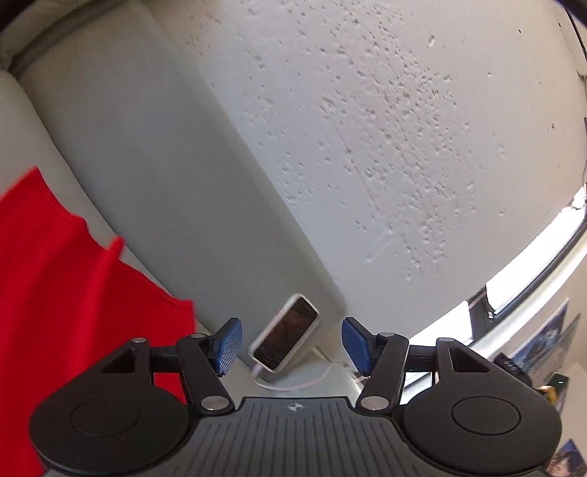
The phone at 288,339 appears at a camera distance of 53 cm.
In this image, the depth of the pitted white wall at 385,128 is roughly 57 cm.
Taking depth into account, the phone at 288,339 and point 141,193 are 39 cm apart.
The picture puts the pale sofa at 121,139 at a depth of 35 cm.
